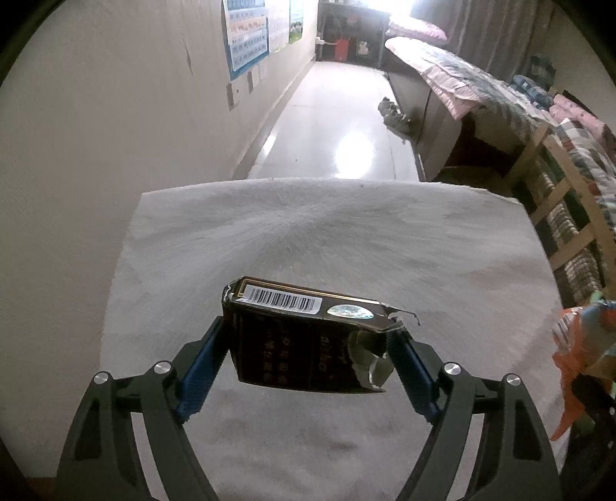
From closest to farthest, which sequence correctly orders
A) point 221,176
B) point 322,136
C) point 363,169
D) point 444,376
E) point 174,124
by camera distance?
point 444,376
point 174,124
point 221,176
point 363,169
point 322,136

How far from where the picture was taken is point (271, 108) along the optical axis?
0.975 metres

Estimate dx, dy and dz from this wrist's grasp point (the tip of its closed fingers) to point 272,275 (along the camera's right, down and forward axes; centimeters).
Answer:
(-2.8, -2.2, 5.4)

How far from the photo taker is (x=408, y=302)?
0.584ft

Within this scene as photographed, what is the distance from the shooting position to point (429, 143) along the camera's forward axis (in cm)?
80.9

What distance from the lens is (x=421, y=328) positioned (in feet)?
0.551

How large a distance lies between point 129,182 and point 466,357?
1.698ft

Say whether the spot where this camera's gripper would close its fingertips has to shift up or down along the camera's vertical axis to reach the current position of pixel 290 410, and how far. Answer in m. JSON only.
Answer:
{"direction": "down", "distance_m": 0.068}

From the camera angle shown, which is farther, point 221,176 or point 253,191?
point 221,176

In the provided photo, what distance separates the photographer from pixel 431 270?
0.632 ft

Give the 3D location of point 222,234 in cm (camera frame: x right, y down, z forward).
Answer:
(-7.7, -2.2, 20.0)

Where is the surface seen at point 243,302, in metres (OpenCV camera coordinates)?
(-0.026, 0.017, 0.092)

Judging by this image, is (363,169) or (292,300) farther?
(363,169)

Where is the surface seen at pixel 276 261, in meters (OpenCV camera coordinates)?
(-0.026, 0.001, 0.190)

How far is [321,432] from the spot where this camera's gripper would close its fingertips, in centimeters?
8.3

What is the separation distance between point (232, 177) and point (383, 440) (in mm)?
821

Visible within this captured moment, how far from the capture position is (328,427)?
5.23 inches

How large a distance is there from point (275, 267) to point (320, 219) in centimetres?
6.0

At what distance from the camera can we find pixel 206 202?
217 mm

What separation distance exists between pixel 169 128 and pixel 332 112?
1066 mm

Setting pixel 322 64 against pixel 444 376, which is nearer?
pixel 444 376

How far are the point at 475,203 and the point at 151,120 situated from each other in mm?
541

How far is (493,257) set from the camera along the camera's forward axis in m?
0.203

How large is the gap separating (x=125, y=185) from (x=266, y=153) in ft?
2.427

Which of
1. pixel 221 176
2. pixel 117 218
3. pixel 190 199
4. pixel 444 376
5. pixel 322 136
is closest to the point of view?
pixel 444 376

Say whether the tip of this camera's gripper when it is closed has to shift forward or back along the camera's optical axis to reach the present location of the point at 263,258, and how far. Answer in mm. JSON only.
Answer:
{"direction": "forward", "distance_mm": 61}

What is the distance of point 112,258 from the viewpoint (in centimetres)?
29.9
